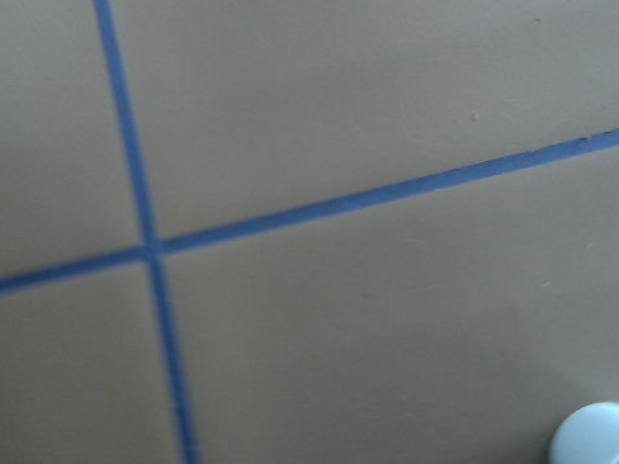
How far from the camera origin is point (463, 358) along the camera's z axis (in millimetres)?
346

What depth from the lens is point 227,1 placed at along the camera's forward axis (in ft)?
1.197

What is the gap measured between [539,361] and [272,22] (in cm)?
26.0

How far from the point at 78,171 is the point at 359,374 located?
21.0 centimetres

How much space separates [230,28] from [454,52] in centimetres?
13.9

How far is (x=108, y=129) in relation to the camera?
364 mm

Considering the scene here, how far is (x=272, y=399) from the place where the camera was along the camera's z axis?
1.147 feet

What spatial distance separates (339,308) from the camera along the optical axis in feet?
1.152

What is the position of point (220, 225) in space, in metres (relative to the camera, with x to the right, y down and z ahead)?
(-0.054, -0.004, 0.357)

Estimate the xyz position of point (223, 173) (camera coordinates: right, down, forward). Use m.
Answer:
(-0.052, -0.036, 0.359)

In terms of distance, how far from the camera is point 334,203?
35.5cm

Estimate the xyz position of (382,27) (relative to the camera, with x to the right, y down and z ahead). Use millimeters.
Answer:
(45, -126, 359)

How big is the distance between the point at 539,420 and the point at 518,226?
11.2 centimetres

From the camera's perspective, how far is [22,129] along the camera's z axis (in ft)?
1.203

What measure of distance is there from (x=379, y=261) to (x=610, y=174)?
14.7 centimetres

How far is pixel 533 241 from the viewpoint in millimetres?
348

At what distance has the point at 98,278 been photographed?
1.178ft

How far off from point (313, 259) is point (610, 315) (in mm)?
176
